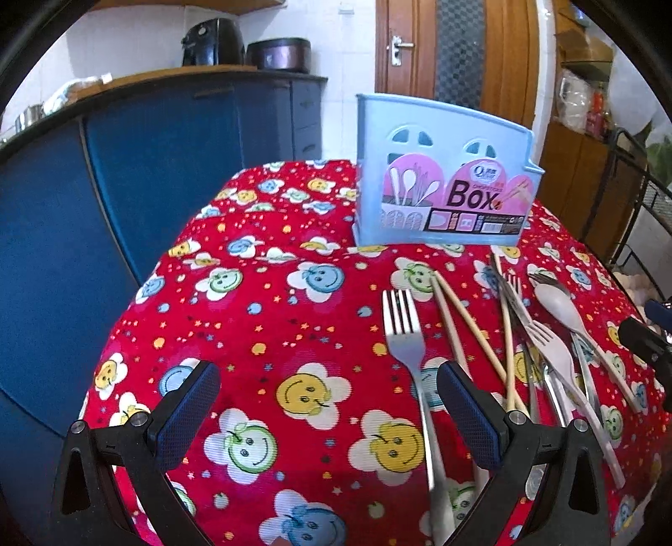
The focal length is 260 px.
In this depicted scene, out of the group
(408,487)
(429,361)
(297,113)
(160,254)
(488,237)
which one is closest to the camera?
(408,487)

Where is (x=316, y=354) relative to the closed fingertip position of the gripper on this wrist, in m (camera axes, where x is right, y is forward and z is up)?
(-0.008, 0.019, -0.004)

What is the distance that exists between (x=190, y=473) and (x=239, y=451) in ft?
0.10

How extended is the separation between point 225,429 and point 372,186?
0.646ft

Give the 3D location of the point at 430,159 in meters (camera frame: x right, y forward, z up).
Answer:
(0.076, 0.172, 0.099)

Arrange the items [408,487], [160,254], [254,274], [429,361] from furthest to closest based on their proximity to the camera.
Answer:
[160,254]
[254,274]
[429,361]
[408,487]

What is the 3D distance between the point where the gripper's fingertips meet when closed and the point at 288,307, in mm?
56

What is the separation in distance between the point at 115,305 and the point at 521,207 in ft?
2.19

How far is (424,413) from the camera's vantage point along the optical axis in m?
0.12

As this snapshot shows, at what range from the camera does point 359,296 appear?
7.07 inches

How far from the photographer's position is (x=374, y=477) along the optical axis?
0.317 feet

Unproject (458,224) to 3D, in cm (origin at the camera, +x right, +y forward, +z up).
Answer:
(11.7, 21.1, 5.8)

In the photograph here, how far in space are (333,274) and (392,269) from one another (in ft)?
0.15

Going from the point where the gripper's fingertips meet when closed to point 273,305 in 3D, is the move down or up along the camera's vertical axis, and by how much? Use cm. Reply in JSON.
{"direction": "up", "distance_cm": 2.3}

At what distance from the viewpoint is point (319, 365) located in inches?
5.67

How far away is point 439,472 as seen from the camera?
9.5 cm

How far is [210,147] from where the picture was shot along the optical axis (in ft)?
1.79

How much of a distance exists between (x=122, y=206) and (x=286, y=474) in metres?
0.51

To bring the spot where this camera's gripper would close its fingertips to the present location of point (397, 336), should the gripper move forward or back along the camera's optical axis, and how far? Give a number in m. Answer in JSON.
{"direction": "forward", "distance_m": 0.029}

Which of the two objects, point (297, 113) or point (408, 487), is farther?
point (297, 113)

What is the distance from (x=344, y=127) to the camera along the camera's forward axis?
1.23m

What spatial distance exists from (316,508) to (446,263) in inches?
7.55

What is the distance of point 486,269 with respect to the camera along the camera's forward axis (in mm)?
200

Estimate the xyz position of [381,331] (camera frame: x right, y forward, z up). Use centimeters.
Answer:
(3.3, 16.4, -2.8)

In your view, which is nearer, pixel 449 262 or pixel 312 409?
pixel 312 409

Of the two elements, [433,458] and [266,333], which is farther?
[266,333]

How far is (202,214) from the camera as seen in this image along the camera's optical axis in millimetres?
311
